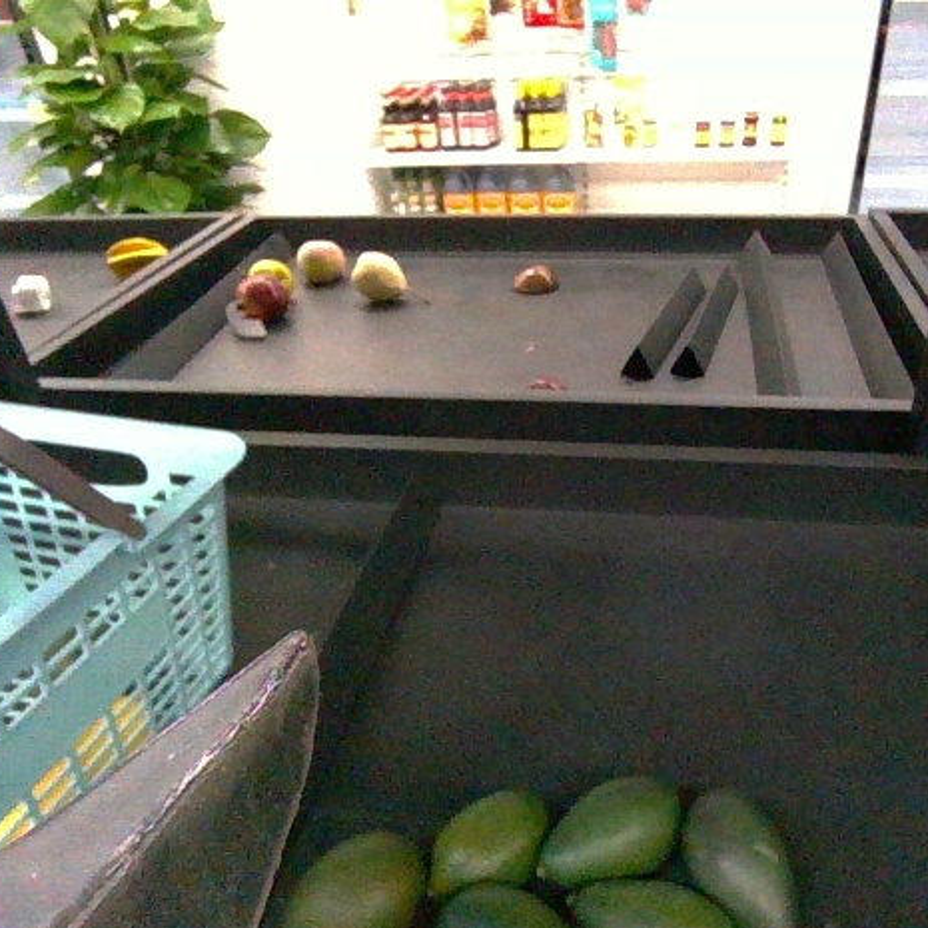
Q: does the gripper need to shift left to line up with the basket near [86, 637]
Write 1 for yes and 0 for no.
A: 1
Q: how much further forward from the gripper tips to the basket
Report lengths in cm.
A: 24.8
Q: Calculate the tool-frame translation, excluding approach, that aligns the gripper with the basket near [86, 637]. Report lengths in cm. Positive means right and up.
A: -27.1, -21.1
